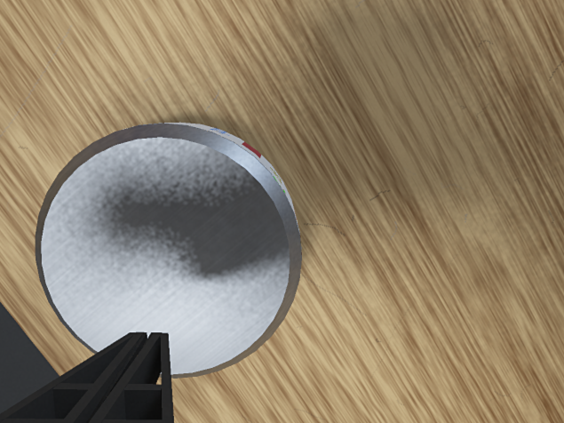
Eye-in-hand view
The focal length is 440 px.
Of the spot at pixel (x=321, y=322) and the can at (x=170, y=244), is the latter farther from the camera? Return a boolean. false
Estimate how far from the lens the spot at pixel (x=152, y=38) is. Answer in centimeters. 15.8 cm
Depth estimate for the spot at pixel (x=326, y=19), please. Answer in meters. 0.158 m
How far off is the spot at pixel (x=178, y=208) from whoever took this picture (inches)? 5.3 in
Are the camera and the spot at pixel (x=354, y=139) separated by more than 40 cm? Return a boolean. false
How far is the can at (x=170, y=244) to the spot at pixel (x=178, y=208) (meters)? 0.012 m
